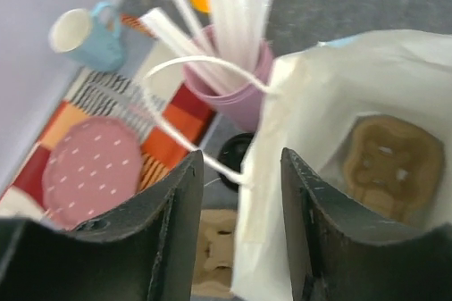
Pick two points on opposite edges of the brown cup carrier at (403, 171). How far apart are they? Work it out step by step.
Physical size ~ 10.8 cm
Edge pixels: (348, 153), (438, 183)
Apparent size = sqrt((438 - 348)**2 + (183 - 153)**2) = 95 px
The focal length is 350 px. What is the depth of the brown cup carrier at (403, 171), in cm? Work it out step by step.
Distance from the camera = focal length * physical size / apparent size = 350 * 10.8 / 95 = 39.8 cm
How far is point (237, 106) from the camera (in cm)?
42.8
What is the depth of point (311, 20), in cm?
57.4
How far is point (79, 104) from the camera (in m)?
0.662
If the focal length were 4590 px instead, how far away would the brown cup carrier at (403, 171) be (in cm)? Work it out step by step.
Distance from the camera = focal length * physical size / apparent size = 4590 * 10.8 / 95 = 521.8 cm
